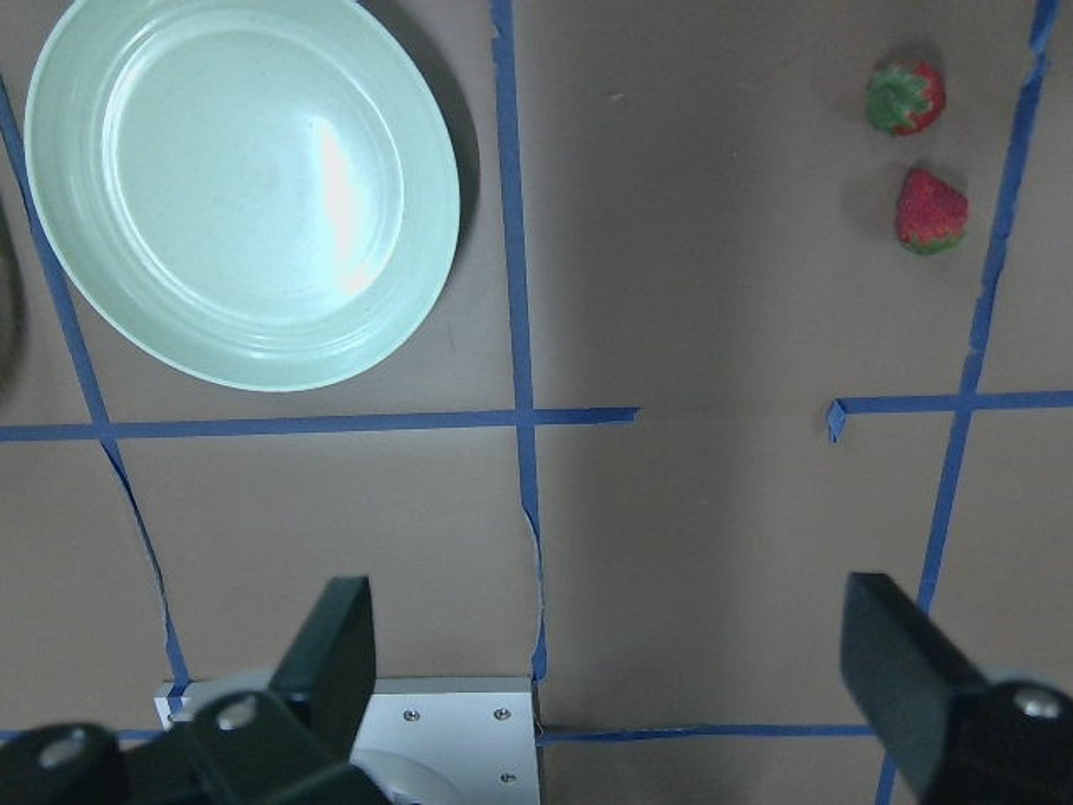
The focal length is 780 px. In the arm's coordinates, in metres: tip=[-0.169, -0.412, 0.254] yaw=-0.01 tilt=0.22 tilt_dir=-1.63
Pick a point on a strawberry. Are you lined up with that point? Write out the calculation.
Strawberry: at (907, 96)
Spot straight below the gripper: (587, 263)
Error right in the image ≈ 0.135 m
Error up in the image ≈ 0.078 m
Image right, in the arm's axes = (cos(yaw), sin(yaw)) = (cos(-0.01), sin(-0.01)) = (1.000, -0.010)
Image up, in the arm's axes = (-sin(yaw), cos(yaw)) = (0.010, 1.000)
Move = error right * image right + error up * image up = 0.135 * (1.000, -0.010) + 0.078 * (0.010, 1.000) = (0.136, 0.077) m
Goal = tip + move = (-0.169, -0.412) + (0.136, 0.077) = (-0.033, -0.335) m
Length of the move = sqrt(0.136^2 + 0.077^2) = 0.156 m
Lined up (within 0.02 m)? 0.156 >= 0.02, so no
